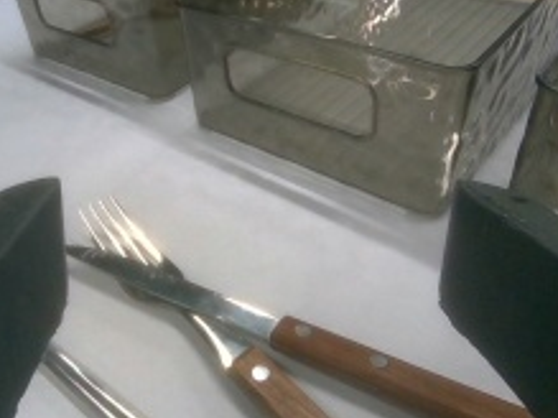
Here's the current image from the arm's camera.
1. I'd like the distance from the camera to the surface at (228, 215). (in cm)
26.8 centimetres from the camera.
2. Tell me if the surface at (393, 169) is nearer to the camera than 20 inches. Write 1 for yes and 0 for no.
1
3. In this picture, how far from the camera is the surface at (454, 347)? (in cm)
Approximately 21.3 centimetres.
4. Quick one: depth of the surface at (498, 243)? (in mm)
It's 93 millimetres away.
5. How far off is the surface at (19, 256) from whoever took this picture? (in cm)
About 7.1 centimetres from the camera.
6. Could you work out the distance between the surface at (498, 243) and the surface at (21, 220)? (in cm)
It's about 7.3 centimetres.
